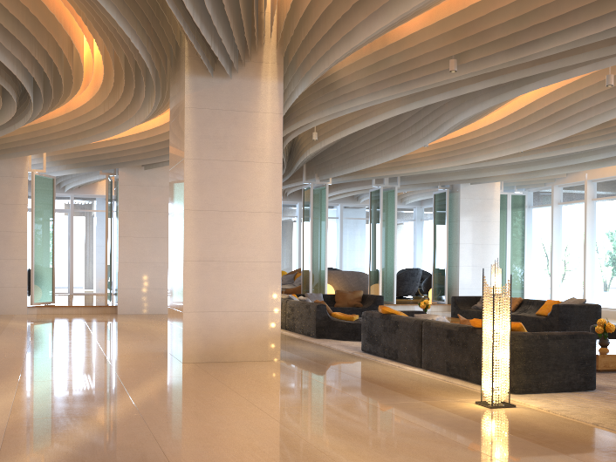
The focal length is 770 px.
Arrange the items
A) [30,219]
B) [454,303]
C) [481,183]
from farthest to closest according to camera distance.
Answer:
[30,219] → [481,183] → [454,303]

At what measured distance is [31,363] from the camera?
9.14 metres

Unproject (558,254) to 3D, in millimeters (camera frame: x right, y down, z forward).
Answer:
(6888, 672, 21541)

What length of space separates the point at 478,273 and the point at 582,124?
8.94 m

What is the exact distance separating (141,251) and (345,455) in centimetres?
1449

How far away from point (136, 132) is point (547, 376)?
1098cm

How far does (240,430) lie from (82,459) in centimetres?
129

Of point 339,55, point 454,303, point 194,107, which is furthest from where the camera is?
point 454,303

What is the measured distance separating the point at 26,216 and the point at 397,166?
29.4 ft

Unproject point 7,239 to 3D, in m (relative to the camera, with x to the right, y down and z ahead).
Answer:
(-7.06, 0.19, 17.96)

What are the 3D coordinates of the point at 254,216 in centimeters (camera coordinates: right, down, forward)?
(-67, -18, 970)

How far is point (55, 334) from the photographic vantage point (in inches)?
511

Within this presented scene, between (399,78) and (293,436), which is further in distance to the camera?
(399,78)

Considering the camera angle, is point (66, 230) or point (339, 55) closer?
point (339, 55)

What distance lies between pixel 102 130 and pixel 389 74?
6.03 meters

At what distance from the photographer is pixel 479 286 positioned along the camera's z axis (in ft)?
70.8

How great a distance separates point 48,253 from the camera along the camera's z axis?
18.9 meters

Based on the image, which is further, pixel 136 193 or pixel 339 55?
pixel 136 193

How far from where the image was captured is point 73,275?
25.5m

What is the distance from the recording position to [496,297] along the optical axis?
22.5 ft

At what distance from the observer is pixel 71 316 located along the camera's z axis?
57.0 ft

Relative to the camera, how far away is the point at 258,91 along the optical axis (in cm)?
979

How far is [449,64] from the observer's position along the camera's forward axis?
926 cm
